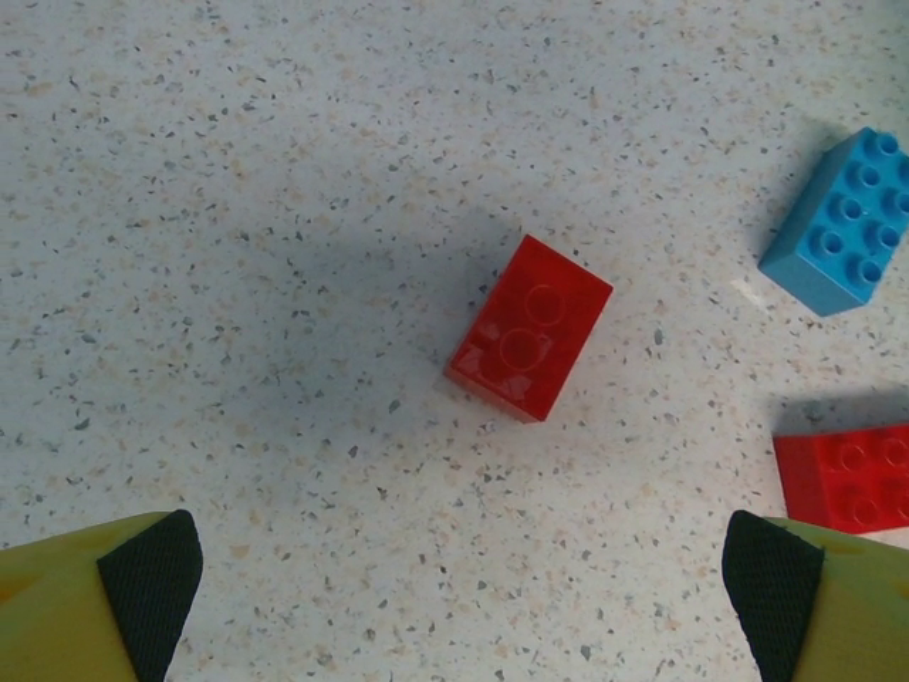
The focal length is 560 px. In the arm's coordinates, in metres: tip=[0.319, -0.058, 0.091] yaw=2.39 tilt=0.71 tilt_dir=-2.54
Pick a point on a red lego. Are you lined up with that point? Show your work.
Red lego: pixel (529, 330)
Where the gripper would land if lowered vertically: (416, 505)
Error right in the picture ≈ 0.031 m
Error up in the picture ≈ 0.052 m
Picture right, in the arm's axes = (cos(yaw), sin(yaw)) = (cos(2.39), sin(2.39)) = (-0.731, 0.683)
Picture up, in the arm's axes = (-sin(yaw), cos(yaw)) = (-0.683, -0.731)
Move = error right · picture right + error up · picture up = 0.031 · (-0.731, 0.683) + 0.052 · (-0.683, -0.731) = (-0.058, -0.017) m
Target = tip + move = (0.319, -0.058) + (-0.058, -0.017) = (0.261, -0.075) m
Length of the move = √((-0.058)² + (-0.017)²) = 0.060 m
Lined up (within 0.02 m)? 0.060 ≥ 0.02, so no
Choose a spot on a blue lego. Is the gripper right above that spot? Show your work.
Blue lego: pixel (841, 220)
Where the gripper would land if lowered vertically: (416, 505)
Error right in the picture ≈ 0.143 m
Error up in the picture ≈ 0.095 m
Picture right, in the arm's axes = (cos(yaw), sin(yaw)) = (cos(2.39), sin(2.39)) = (-0.731, 0.683)
Picture up, in the arm's axes = (-sin(yaw), cos(yaw)) = (-0.683, -0.731)
Move = error right · picture right + error up · picture up = 0.143 · (-0.731, 0.683) + 0.095 · (-0.683, -0.731) = (-0.169, 0.028) m
Target = tip + move = (0.319, -0.058) + (-0.169, 0.028) = (0.150, -0.030) m
Length of the move = √((-0.169)² + 0.028²) = 0.171 m
Lined up (within 0.02 m)? 0.171 ≥ 0.02, so no
